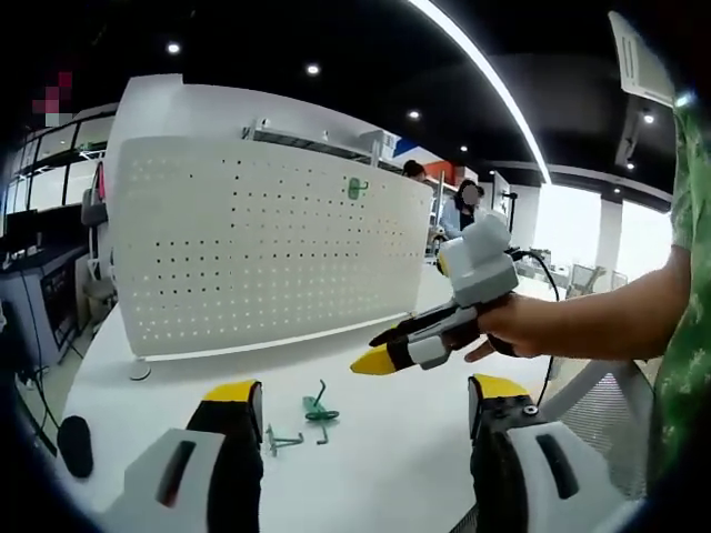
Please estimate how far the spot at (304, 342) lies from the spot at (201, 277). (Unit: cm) Roughly 24.4 centimeters.
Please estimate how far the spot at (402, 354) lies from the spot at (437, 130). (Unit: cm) Roughly 438.0 centimeters.
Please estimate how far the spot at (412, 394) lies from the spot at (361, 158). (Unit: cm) Roughly 290.9 centimeters.
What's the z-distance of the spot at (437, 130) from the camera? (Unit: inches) Its depth is about 137.0 inches.
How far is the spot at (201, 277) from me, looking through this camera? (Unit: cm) Around 31.5 centimeters.
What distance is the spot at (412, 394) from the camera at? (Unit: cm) Looks like 33.4 centimeters.
